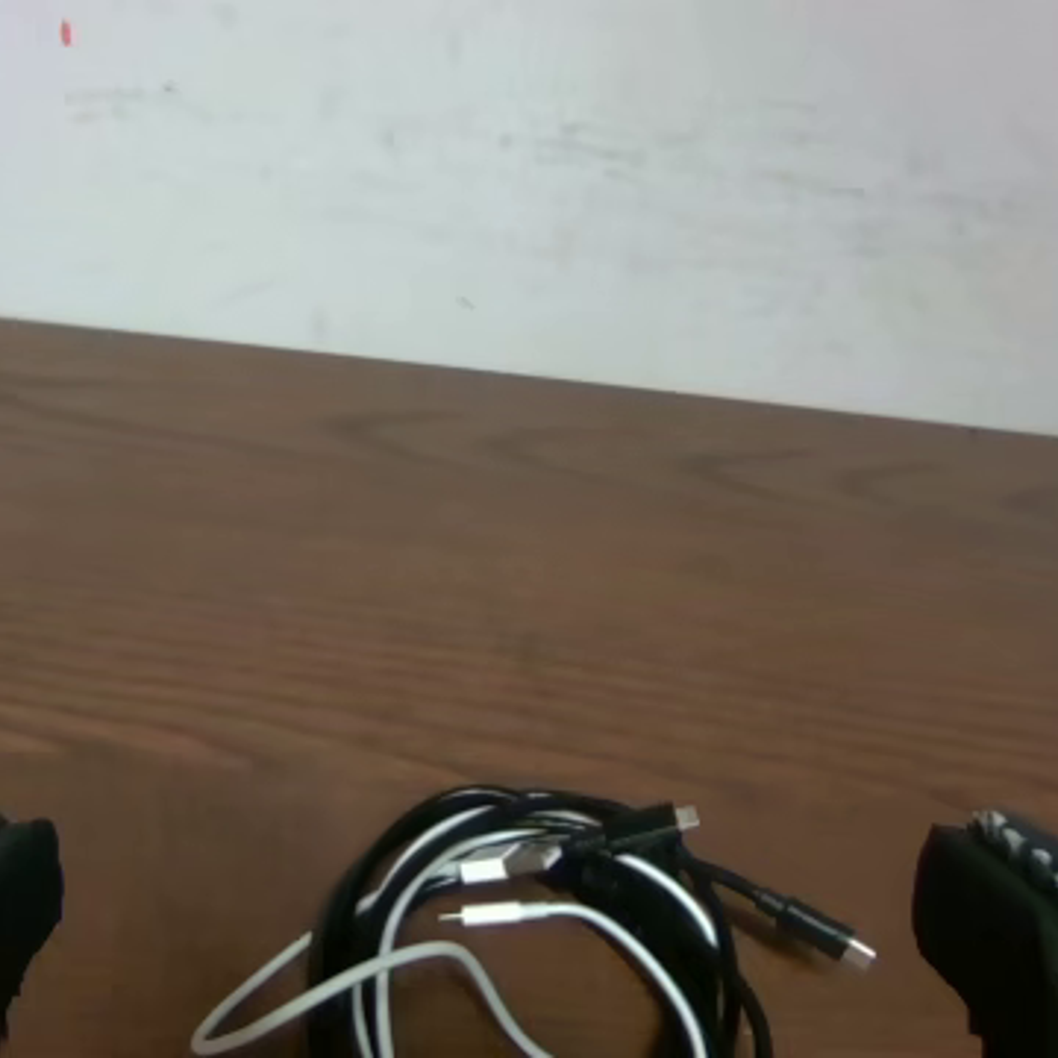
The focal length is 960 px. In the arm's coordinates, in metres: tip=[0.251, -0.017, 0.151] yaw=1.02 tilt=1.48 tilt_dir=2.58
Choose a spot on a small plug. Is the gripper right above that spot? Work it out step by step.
Small plug: pixel (824, 947)
Where the gripper would land: below the image
Error right in the image ≈ 0.119 m
Error up in the image ≈ 0.107 m
Image right, in the arm's axes = (cos(yaw), sin(yaw)) = (cos(1.02), sin(1.02)) = (0.523, 0.852)
Image up, in the arm's axes = (-sin(yaw), cos(yaw)) = (-0.852, 0.523)
Move = error right × image right + error up × image up = 0.119 × (0.523, 0.852) + 0.107 × (-0.852, 0.523) = (-0.029, 0.157) m
Goal = tip + move = (0.251, -0.017) + (-0.029, 0.157) = (0.222, 0.140) m
Length of the move = √((-0.029)² + 0.157²) = 0.160 m
Lined up (within 0.02 m)? 0.160 ≥ 0.02, so no
